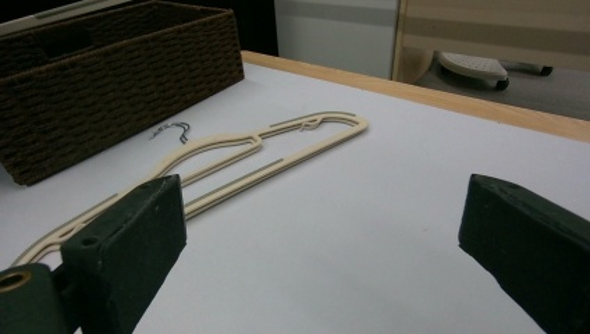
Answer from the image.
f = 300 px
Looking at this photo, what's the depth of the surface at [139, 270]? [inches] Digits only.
2.7
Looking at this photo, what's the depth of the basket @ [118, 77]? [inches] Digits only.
15.8
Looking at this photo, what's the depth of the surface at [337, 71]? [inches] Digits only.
24.1
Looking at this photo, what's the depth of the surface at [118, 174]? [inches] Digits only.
14.9
